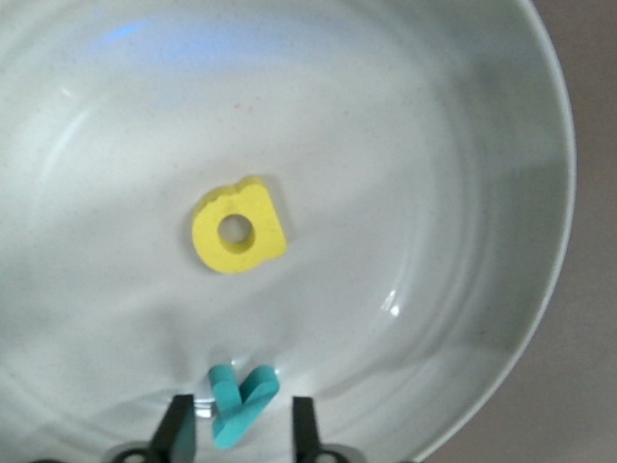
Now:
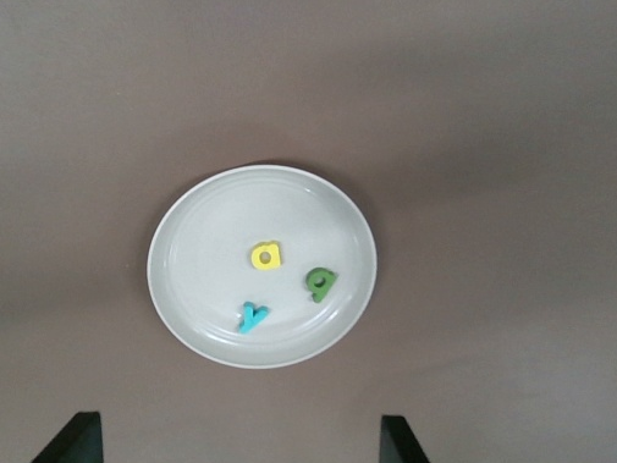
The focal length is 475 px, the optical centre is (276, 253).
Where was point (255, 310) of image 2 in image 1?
[246, 384]
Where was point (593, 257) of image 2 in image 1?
out of view
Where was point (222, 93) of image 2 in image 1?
out of view
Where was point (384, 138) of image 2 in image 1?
out of view
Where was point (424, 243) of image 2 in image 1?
out of view
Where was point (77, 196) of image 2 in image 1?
out of view
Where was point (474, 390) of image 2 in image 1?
out of view
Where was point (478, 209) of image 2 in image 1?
out of view
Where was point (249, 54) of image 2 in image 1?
out of view
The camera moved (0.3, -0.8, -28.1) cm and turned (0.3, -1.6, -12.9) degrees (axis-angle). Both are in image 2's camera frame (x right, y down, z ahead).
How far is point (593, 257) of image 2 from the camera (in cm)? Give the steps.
Same point in image 1: out of view, so can't triangulate
Estimated depth ≈ 46.0 cm
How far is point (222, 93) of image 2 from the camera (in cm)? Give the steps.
Same point in image 1: out of view, so can't triangulate
Estimated depth ≈ 36.7 cm
